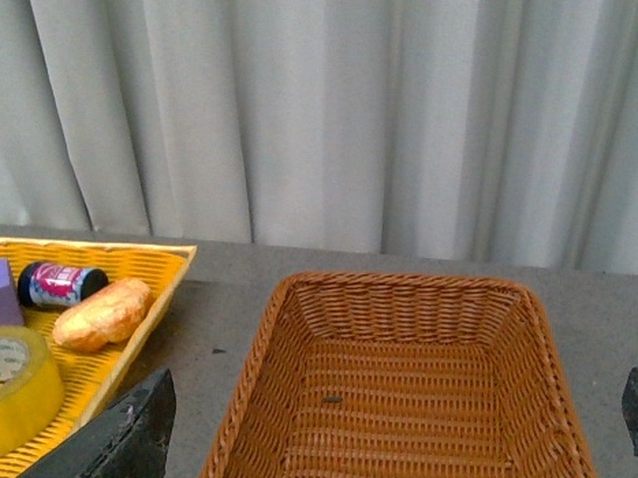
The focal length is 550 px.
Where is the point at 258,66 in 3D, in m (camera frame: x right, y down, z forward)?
(-0.067, -0.195, 0.625)

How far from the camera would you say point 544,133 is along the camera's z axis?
60.9cm

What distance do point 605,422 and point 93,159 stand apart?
2.046ft

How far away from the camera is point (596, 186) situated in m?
0.65

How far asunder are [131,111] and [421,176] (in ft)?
1.19

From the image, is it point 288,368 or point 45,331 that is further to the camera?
point 45,331

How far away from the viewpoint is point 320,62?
1.926 feet

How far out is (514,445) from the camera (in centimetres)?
39.1

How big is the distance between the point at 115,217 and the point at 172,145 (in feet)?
0.49

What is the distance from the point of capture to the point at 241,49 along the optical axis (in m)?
0.62

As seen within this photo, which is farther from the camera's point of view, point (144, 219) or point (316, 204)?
point (144, 219)

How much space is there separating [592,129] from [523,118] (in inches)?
2.94

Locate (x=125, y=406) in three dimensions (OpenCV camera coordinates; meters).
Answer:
(-0.030, 0.026, 0.083)

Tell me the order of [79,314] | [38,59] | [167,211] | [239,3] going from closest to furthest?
[79,314]
[239,3]
[38,59]
[167,211]

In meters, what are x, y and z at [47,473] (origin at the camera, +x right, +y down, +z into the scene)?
(-0.035, 0.030, 0.070)

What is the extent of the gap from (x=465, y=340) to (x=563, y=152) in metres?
0.25

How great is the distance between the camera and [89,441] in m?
0.07

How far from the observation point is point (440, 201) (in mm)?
658

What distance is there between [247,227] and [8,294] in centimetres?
28.8

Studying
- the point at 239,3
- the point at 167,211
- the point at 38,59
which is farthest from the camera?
the point at 167,211

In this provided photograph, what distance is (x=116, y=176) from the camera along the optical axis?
0.70m

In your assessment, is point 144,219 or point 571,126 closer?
point 571,126

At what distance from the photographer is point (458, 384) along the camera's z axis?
0.46 meters
